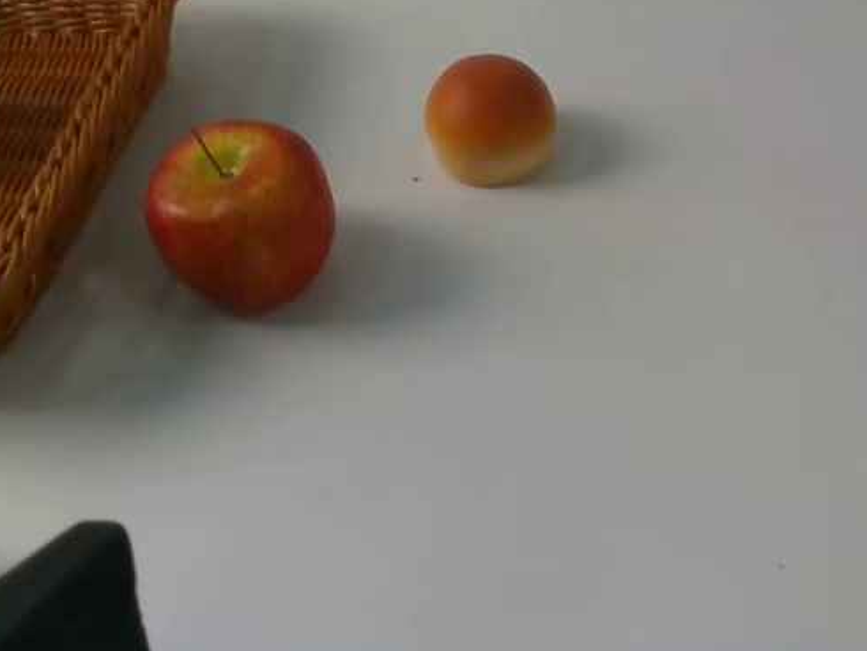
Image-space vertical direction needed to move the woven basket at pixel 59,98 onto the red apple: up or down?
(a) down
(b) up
(a) down
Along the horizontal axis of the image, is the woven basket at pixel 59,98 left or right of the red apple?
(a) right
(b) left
(b) left
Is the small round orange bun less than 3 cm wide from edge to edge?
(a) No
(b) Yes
(a) No
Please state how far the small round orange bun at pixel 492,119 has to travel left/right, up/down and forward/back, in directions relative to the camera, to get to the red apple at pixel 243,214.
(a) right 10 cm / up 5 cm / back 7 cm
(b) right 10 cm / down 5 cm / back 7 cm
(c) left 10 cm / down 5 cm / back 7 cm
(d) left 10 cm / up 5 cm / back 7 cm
(c) left 10 cm / down 5 cm / back 7 cm
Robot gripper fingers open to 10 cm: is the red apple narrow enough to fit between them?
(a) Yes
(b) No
(a) Yes
